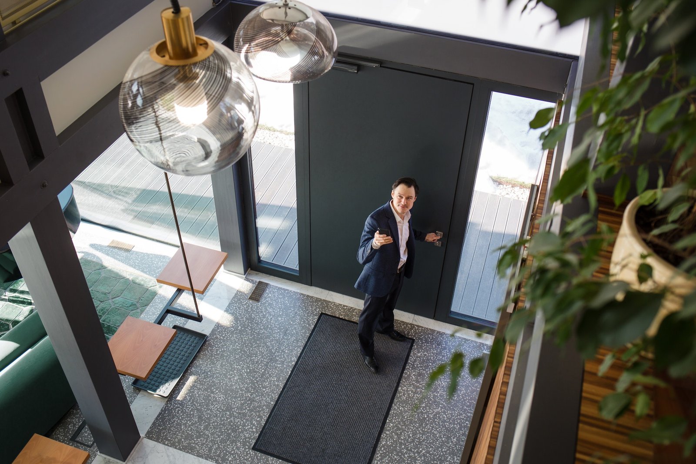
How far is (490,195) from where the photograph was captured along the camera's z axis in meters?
4.25

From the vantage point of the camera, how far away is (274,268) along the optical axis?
17.4 ft

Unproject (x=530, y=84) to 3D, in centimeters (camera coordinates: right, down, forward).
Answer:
(111, -90, 357)

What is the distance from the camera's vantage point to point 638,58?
132 cm

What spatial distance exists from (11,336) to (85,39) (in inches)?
95.3

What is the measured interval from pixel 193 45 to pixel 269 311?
13.1 ft

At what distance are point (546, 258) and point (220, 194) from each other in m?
4.38

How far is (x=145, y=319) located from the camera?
4.91 meters

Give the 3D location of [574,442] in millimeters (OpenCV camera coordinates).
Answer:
(351, 325, 905)

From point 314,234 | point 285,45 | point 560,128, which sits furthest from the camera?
point 314,234

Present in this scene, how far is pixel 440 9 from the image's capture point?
3490 millimetres

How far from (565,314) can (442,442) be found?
3830 millimetres

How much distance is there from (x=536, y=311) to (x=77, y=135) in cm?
259

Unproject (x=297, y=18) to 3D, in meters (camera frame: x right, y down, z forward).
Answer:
(-0.17, -0.73, 1.99)

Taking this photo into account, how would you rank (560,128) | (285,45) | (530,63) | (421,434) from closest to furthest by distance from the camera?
1. (560,128)
2. (285,45)
3. (530,63)
4. (421,434)

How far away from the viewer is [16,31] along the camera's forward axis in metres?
2.33

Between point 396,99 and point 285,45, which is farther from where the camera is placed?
point 396,99

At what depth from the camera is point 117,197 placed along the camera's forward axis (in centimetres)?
557

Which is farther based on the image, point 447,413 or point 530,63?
point 447,413

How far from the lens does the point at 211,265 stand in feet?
15.0

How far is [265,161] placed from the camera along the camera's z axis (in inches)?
188

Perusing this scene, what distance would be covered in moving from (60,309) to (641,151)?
276 centimetres
